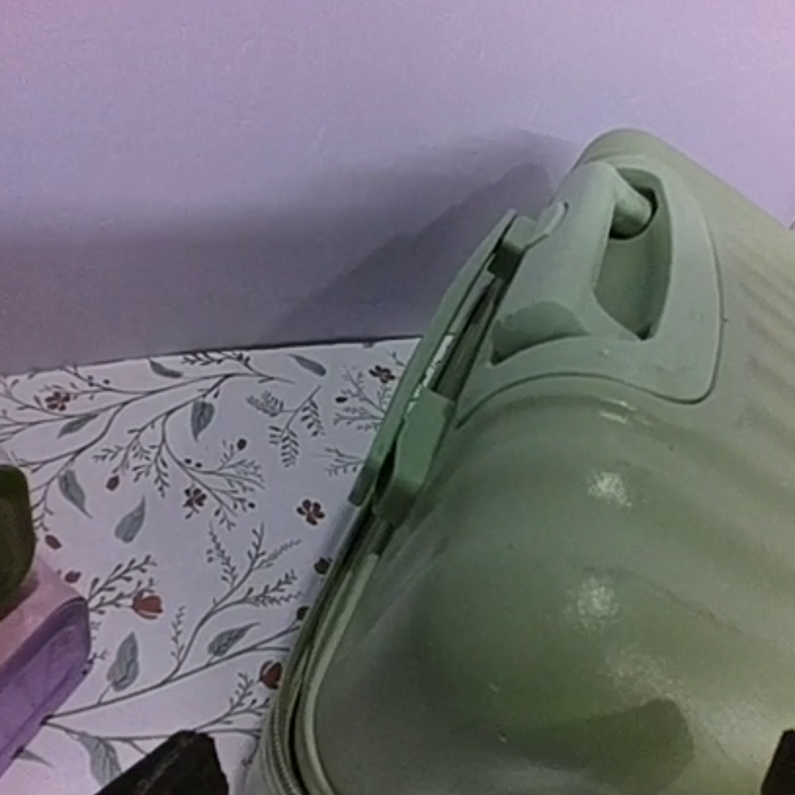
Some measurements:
Input: Suppose someone stood far beyond both objects, looking straight back toward the camera. Which would be nearer to them, the green handle near (561, 274) or the shell near (696, 626)?
(a) the shell
(b) the green handle
Output: b
Input: A curtain drawn across the picture starting from the left side would cover which first, the green handle near (561, 274) or the shell near (696, 626)?
(a) the green handle
(b) the shell
Output: a
Input: Cropping steadily from the right border, which object starts losing pixels first: the shell near (696, 626) or the green handle near (561, 274)?
(a) the green handle
(b) the shell
Output: b
Input: If a background remover erased everything farther away than the nearer of the shell near (696, 626) and the green handle near (561, 274), would the shell near (696, 626) be erased?
(a) no
(b) yes
Output: a
